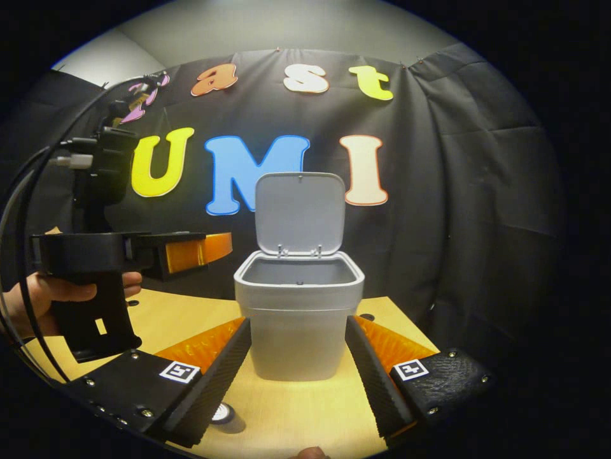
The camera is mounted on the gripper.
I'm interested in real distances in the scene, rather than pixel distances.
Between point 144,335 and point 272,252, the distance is 47.1 centimetres.
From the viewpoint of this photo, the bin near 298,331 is 28.3 centimetres away.
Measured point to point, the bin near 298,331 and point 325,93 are 88.0 centimetres apart.
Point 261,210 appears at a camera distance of 43.1 centimetres.
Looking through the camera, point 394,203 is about 71.0 centimetres away.
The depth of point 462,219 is 61.7 centimetres.
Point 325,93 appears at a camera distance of 63.5 centimetres.
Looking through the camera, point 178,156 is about 58.0 centimetres away.
